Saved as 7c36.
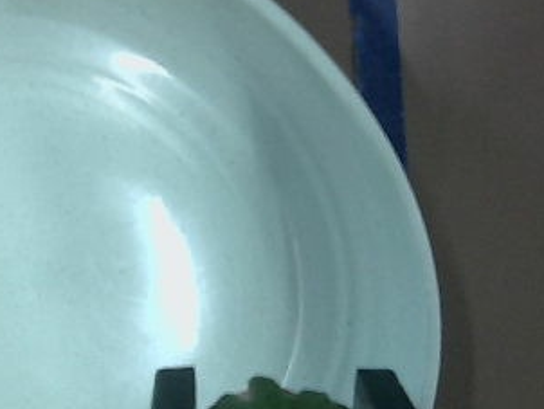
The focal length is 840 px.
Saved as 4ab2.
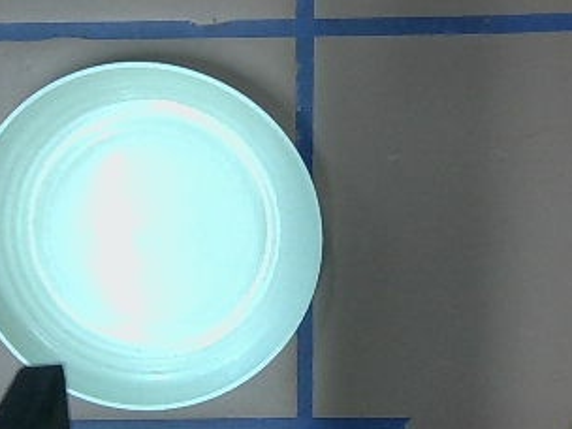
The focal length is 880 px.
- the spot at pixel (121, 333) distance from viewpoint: 51.0 centimeters
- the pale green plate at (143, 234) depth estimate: 49.6 centimeters
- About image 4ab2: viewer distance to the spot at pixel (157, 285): 50.4 centimeters
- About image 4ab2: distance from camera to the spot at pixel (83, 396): 50.4 centimeters
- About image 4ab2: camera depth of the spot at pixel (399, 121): 48.9 centimeters
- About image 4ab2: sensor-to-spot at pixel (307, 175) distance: 47.4 centimeters
